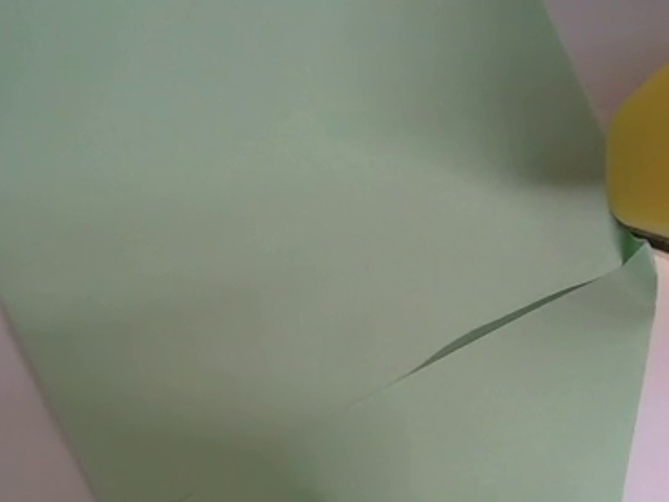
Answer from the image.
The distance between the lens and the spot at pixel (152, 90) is 99 mm.
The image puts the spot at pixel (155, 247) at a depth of 95 mm.
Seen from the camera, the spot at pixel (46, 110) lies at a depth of 94 mm.
